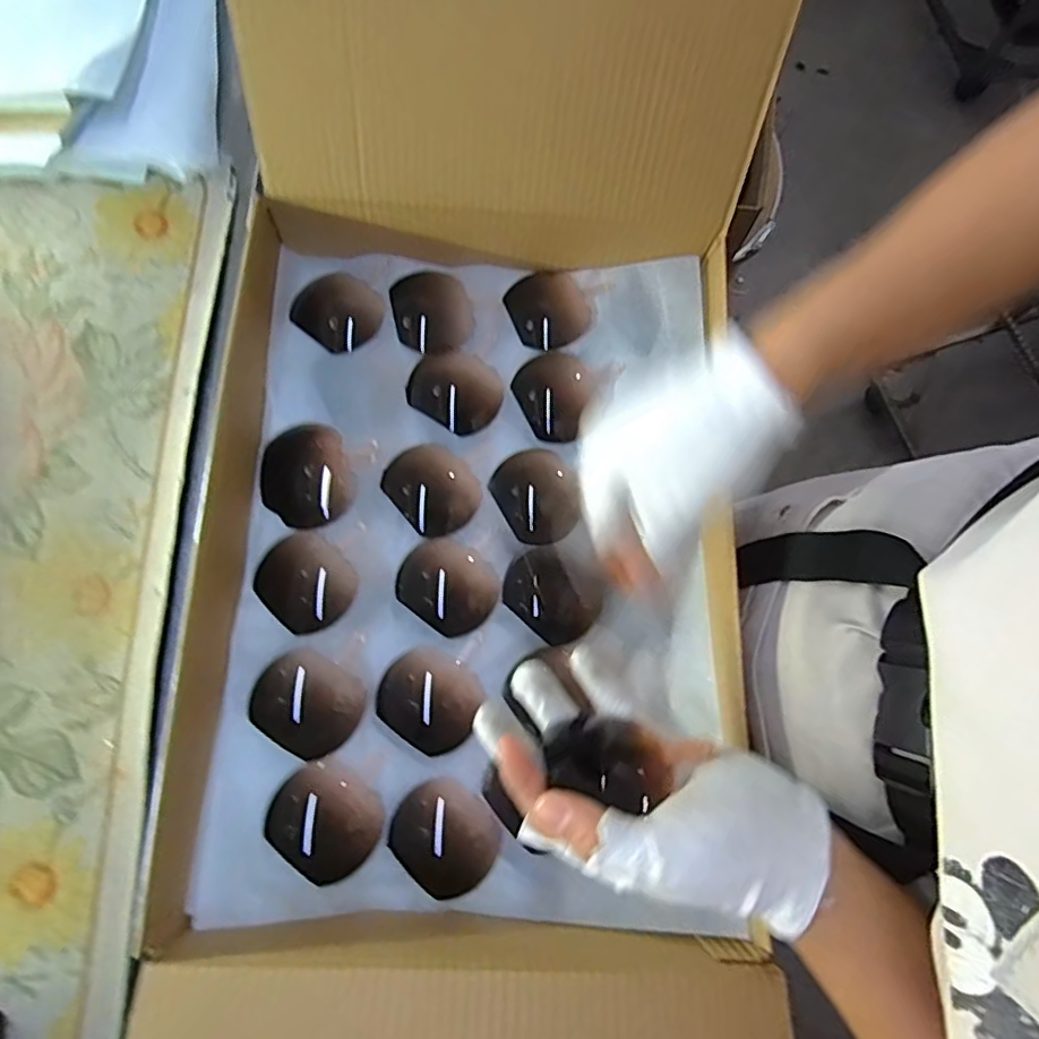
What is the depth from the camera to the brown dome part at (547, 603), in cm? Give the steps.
Edge pixels: (514, 559), (591, 626)
True span across the view ≈ 7.1 cm
Apparent span = sqrt((591 - 514)^2 + (626 - 559)^2) = 102 px
Focal length ≈ 630 px
Depth = focal length * true span / apparent span = 630 * 7.1 / 102 = 43.9 cm
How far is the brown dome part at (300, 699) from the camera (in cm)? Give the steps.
Edge pixels: (262, 672), (353, 733)
True span across the view ≈ 7.0 cm
Apparent span = sqrt((353 - 262)^2 + (733 - 672)^2) = 110 px
Depth = focal length * true span / apparent span = 630 * 7.0 / 110 = 40.1 cm
